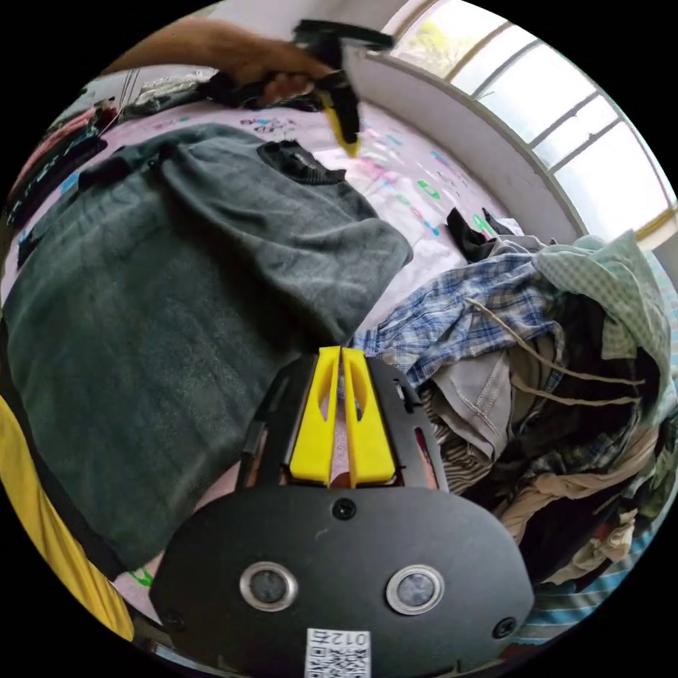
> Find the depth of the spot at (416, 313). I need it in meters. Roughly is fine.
0.30 m.
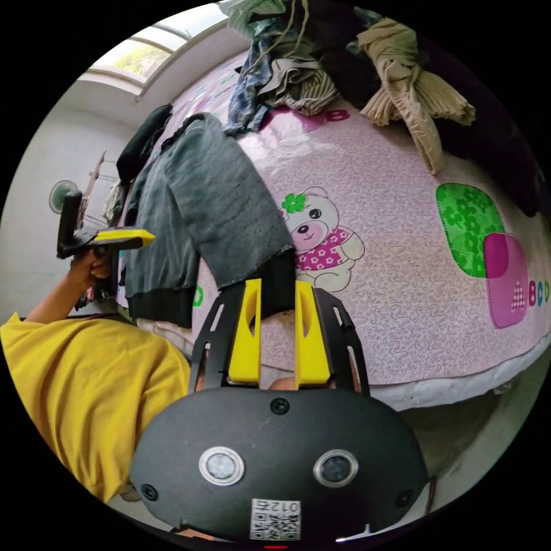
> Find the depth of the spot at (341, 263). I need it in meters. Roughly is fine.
0.18 m.
